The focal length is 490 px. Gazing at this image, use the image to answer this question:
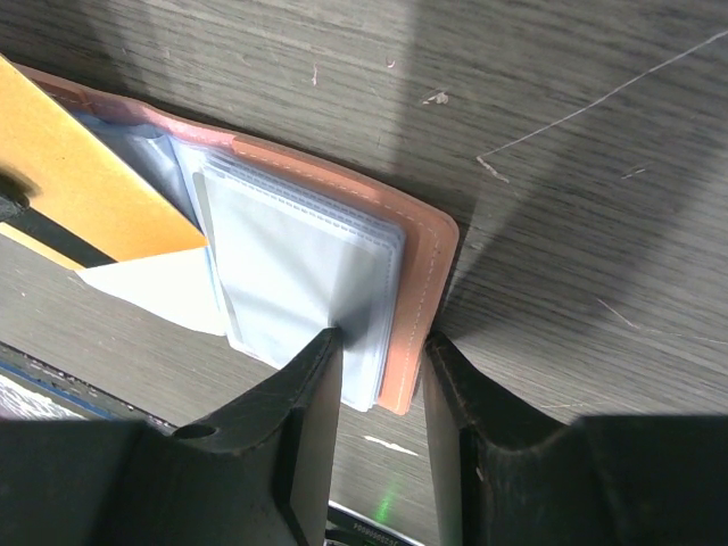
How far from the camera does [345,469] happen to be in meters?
0.29

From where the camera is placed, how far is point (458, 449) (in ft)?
0.22

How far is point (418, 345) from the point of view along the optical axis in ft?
0.46

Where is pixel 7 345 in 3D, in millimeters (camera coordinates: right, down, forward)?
(-292, 59, 415)

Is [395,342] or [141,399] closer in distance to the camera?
[395,342]

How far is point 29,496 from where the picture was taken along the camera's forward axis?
32 millimetres

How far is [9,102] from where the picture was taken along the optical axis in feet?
0.34

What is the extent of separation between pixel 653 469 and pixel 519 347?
0.354 feet

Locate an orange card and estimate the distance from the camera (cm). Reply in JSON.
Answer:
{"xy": [39, 148], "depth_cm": 11.6}

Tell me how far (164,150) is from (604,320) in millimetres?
116

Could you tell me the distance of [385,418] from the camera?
8.21 inches

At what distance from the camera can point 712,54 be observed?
6.8cm

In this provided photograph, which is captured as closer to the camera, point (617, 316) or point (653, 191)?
point (653, 191)

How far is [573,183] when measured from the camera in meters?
0.09

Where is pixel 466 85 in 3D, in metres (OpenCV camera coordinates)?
(0.019, -0.034, 0.088)

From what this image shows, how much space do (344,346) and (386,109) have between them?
7.8 centimetres

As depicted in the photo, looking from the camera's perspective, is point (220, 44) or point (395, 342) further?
point (395, 342)
